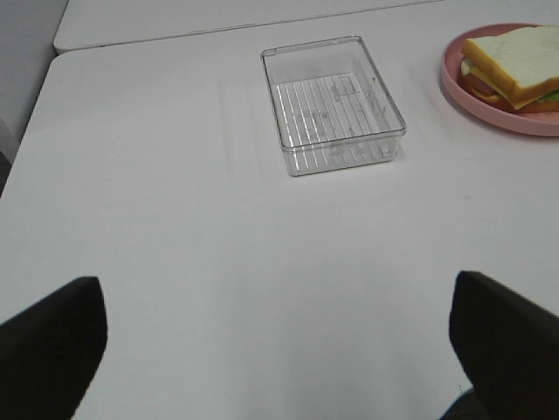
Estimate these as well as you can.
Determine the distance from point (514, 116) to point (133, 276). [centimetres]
43.7 cm
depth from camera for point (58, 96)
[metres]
0.612 m
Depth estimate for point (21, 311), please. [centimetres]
40.0 cm
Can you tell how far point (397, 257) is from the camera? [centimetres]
40.8 cm
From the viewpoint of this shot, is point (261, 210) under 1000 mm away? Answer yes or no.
yes
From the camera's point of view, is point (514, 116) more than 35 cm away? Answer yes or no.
yes
